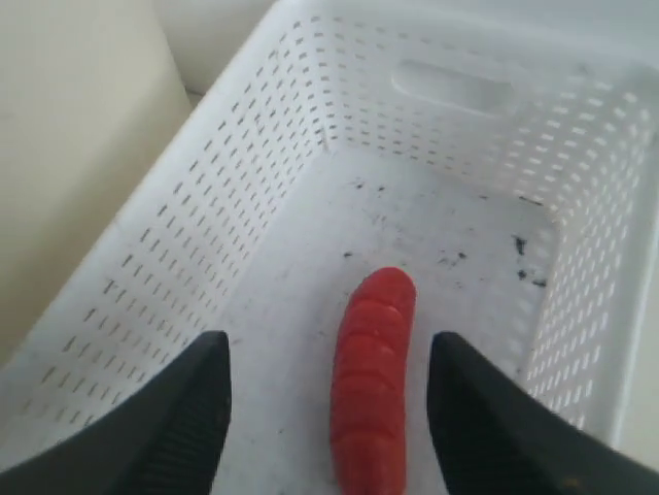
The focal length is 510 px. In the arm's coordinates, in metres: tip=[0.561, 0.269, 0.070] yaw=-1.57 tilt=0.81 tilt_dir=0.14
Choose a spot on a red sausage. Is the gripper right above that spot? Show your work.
Red sausage: at (373, 361)
Going straight down, the gripper lands at: (352, 403)
Error right in the image ≈ 0.007 m
Error up in the image ≈ 0.015 m
Image right, in the arm's axes = (cos(yaw), sin(yaw)) = (cos(-1.57), sin(-1.57)) = (0.001, -1.000)
Image up, in the arm's axes = (-sin(yaw), cos(yaw)) = (1.000, 0.001)
Move = error right × image right + error up × image up = 0.007 × (0.001, -1.000) + 0.015 × (1.000, 0.001) = (0.015, -0.007) m
New position = tip + move = (0.561, 0.269) + (0.015, -0.007) = (0.576, 0.262) m
Distance to move = √(0.015² + (-0.007)²) = 0.017 m
Lined up (within 0.02 m)? 0.017 < 0.02, so yes
